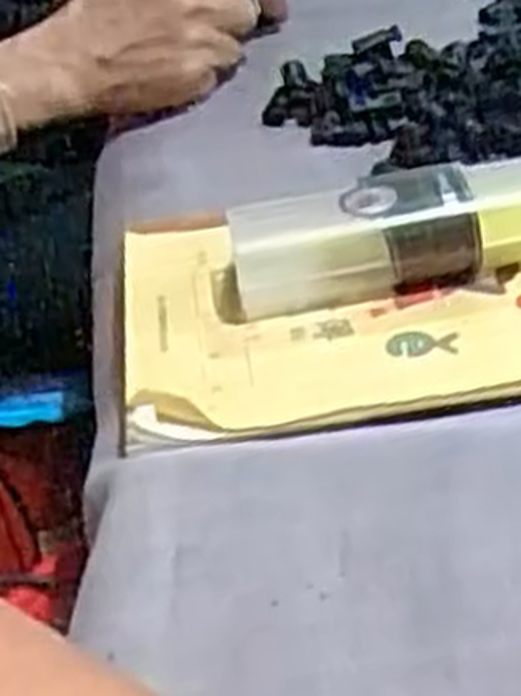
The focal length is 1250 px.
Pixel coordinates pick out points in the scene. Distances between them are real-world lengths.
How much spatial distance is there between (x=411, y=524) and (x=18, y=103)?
359 millimetres

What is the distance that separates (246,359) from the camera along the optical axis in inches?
19.10

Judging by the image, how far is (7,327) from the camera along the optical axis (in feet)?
2.349

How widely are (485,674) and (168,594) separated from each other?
0.097 metres

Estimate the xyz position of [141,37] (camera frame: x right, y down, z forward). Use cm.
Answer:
(-6.2, -16.1, 64.6)

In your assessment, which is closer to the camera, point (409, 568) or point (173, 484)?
point (409, 568)

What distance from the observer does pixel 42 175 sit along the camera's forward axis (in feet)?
2.170

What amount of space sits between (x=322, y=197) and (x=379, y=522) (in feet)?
0.497

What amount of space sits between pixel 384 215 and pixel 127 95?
0.222 m

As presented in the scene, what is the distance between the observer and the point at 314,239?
19.39 inches

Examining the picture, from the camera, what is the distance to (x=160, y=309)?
1.680 feet

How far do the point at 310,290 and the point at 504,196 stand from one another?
87 millimetres

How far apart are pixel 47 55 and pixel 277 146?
0.420 ft

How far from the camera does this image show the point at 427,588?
0.380m

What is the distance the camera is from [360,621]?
374 millimetres

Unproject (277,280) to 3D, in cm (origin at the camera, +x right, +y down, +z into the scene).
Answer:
(0.7, -2.7, 49.7)

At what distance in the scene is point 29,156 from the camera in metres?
0.658

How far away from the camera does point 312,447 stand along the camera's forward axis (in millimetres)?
441

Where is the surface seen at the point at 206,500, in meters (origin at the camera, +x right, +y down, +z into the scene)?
(-0.017, 0.049, 0.420)

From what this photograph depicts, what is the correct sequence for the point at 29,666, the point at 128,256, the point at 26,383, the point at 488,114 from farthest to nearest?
the point at 26,383
the point at 488,114
the point at 128,256
the point at 29,666

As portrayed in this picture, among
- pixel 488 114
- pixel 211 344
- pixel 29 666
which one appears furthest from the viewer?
pixel 488 114

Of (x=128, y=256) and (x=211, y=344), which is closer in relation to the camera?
(x=211, y=344)

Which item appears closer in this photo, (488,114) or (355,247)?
(355,247)
